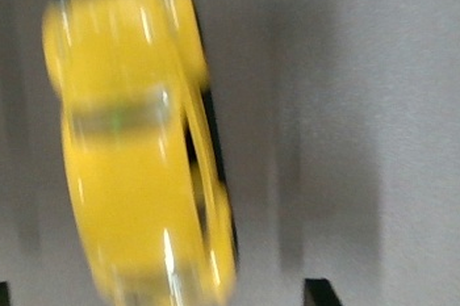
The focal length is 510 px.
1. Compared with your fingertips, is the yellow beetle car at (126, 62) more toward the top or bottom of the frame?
top
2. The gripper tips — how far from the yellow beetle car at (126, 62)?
about 7.7 centimeters
